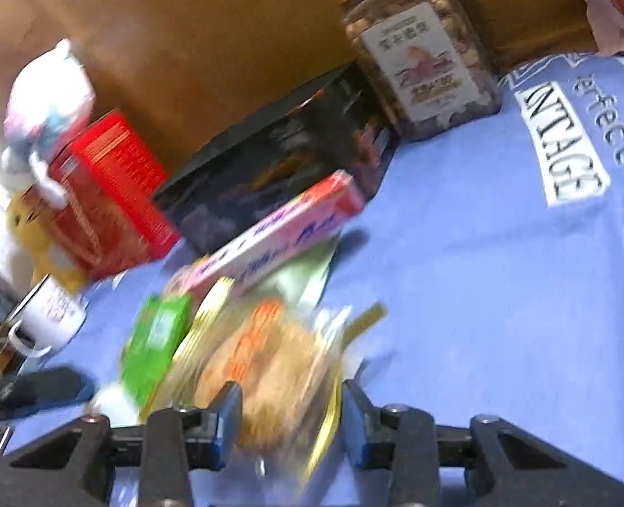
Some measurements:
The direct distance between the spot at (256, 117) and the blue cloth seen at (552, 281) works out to 34.3 cm.
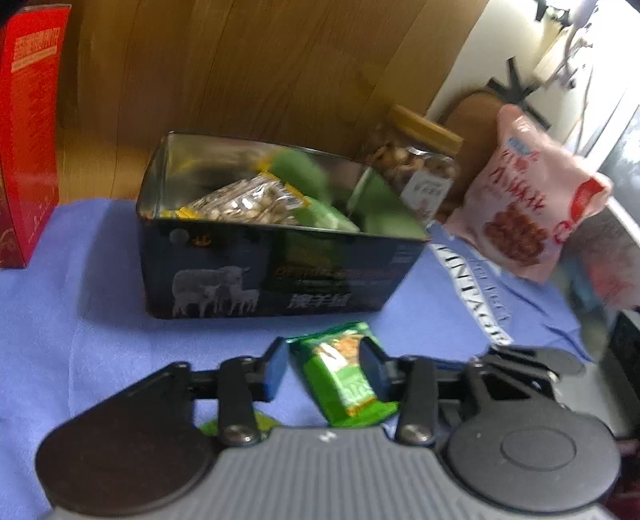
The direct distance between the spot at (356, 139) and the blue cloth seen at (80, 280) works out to 32.1 cm.
